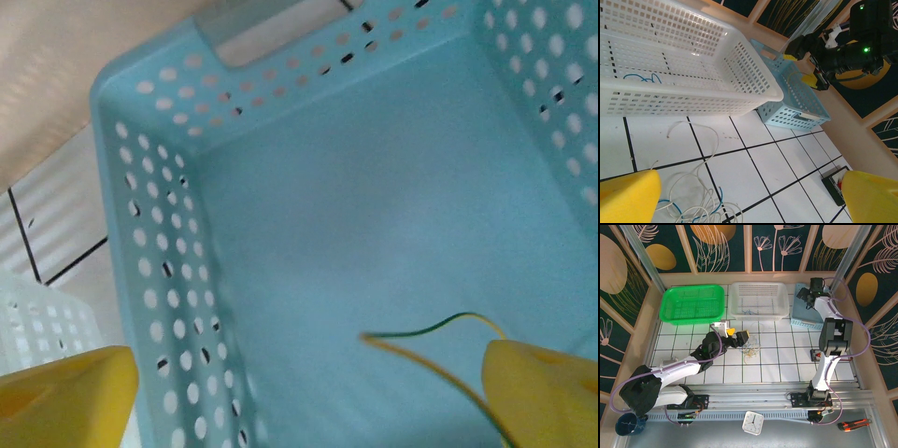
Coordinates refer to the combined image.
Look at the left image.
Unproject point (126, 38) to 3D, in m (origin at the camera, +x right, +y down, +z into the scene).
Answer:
(-0.117, -0.129, 0.249)

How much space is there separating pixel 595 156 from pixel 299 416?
0.601 ft

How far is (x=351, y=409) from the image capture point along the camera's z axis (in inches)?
7.48

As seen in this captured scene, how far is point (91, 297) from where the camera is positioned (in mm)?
257

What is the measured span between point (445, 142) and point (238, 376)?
0.17 meters

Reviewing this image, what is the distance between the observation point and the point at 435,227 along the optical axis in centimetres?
19.7

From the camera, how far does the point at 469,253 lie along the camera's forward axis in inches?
7.46

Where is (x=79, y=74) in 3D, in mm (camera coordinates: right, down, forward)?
(-152, -107, 253)

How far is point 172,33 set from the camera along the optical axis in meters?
0.17

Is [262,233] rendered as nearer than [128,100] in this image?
No

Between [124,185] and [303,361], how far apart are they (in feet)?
0.42

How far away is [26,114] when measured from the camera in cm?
25.8

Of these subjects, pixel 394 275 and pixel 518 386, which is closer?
pixel 518 386

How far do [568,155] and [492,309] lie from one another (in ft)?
0.26

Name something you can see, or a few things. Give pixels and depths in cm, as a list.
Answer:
- blue basket [169, 271]: 18.6 cm

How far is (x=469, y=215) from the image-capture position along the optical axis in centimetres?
19.3

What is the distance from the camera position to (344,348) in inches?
7.76

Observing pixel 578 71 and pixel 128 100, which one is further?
pixel 128 100
